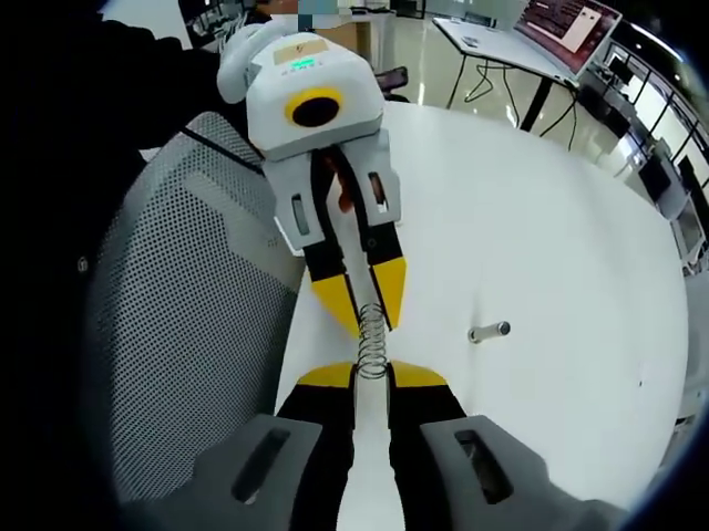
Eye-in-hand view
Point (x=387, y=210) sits 14.0 cm from the camera.
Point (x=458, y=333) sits 20.7 cm from the camera.
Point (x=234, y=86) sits 7.9 cm from the camera.
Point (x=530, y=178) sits 28.4 cm from the camera.
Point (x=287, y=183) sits 13.4 cm from the camera.
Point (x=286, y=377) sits 19.8 cm from the camera.
